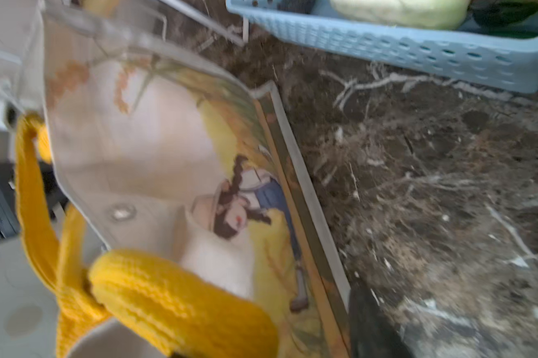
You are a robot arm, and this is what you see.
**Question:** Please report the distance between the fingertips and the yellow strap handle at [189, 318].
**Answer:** Around 3.9 cm, I'd say.

